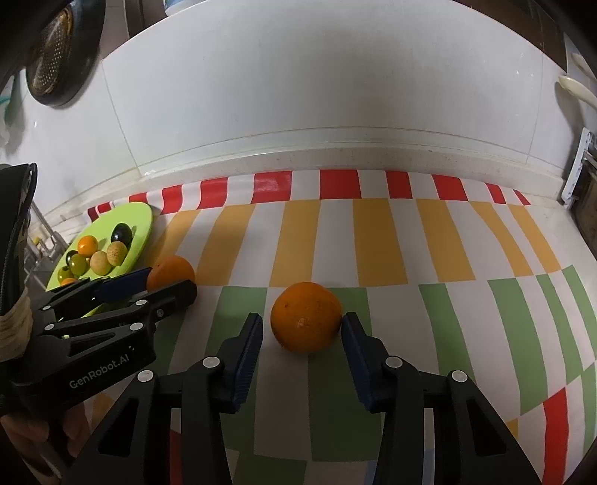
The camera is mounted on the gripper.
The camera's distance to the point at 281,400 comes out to 111 millimeters.
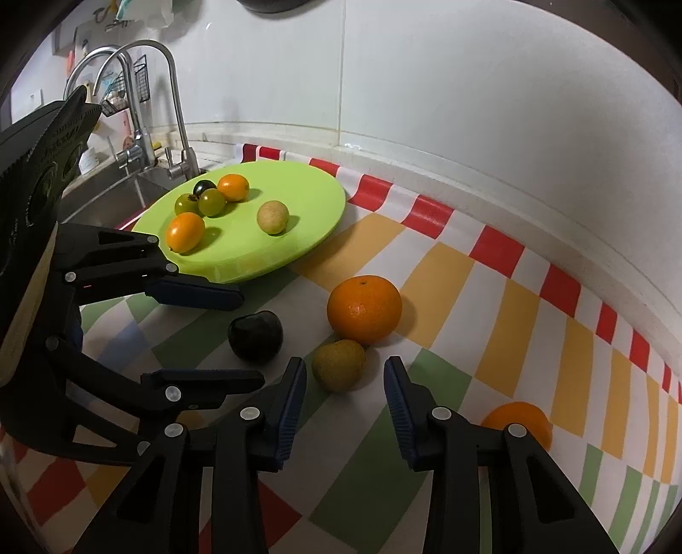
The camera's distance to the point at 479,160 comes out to 195 millimeters.
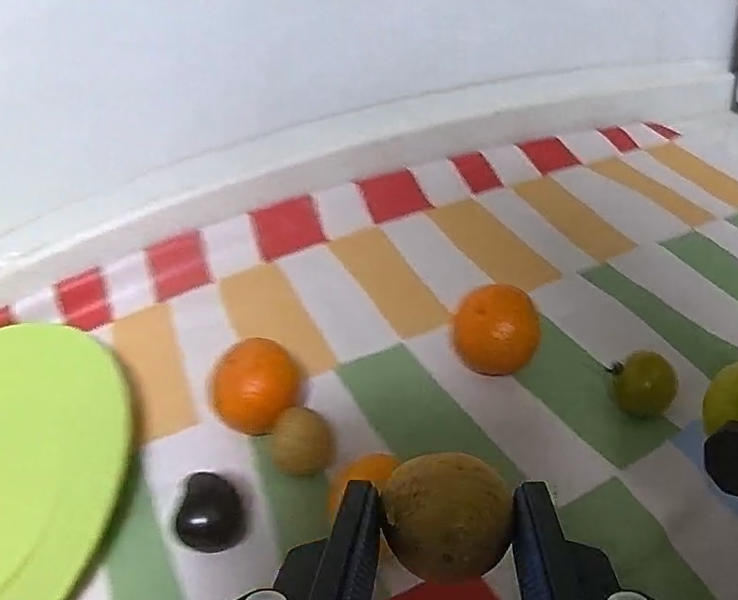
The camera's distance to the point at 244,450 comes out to 237 millimeters.
